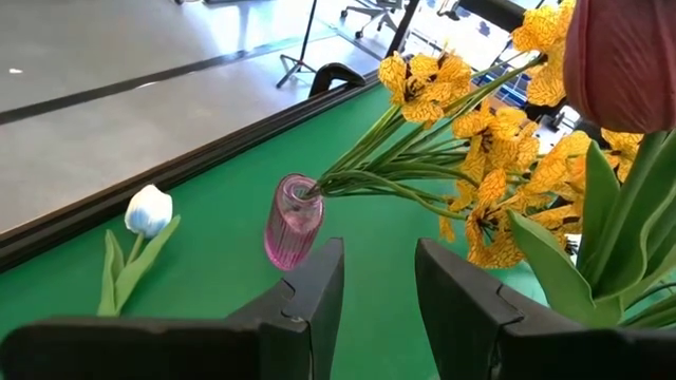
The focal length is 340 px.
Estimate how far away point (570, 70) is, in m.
0.096
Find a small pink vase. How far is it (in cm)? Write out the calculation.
Location: (297, 212)
Opposite edges: (269, 216), (318, 229)
Apparent size = √((318 - 269)² + (229 - 216)²) = 51 px
True size ≈ 4.7 cm
Depth = focal length × true size / apparent size = 340 × 4.7 / 51 = 31.3 cm
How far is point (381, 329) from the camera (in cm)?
32.2
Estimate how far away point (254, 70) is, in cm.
207.2
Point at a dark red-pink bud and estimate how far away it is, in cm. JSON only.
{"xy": [620, 41], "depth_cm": 8.9}
